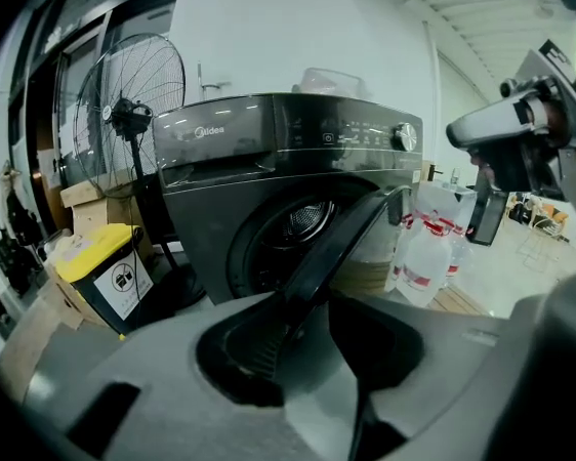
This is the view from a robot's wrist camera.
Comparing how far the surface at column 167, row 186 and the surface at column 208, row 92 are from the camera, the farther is the surface at column 208, row 92.
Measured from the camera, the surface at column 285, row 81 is 28 inches away.
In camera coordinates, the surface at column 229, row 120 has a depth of 8 inches.
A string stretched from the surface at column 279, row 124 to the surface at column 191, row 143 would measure 6 inches.
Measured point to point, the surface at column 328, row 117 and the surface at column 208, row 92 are 36 inches apart.
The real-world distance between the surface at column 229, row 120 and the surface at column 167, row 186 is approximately 6 inches.
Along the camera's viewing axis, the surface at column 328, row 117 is 8 inches out.
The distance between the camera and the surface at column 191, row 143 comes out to 8 inches.
